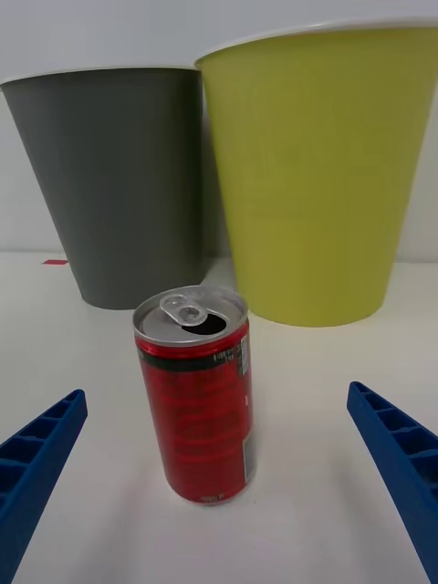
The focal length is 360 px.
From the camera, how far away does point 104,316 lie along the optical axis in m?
0.390

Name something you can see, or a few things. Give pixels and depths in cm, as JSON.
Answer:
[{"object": "can", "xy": [193, 392], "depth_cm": 14.8}]

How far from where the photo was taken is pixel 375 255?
0.310 m

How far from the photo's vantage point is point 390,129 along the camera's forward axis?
253 mm

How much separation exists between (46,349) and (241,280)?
201mm

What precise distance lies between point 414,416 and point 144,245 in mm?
277

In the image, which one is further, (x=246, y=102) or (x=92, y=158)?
(x=92, y=158)

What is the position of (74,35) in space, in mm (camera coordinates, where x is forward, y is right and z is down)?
(458, -182, -336)

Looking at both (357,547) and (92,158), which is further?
(92,158)

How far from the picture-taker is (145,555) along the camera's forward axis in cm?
16.6

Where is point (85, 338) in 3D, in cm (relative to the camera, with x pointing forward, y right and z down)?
(35.2, -12.8, 4.3)

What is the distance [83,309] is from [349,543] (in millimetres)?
339

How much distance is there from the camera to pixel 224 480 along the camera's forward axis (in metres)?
0.176

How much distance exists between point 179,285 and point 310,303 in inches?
6.12

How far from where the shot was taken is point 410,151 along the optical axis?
27.5 cm

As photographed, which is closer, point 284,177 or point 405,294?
point 284,177

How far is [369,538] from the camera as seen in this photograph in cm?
16.5

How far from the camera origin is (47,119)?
30.2 cm
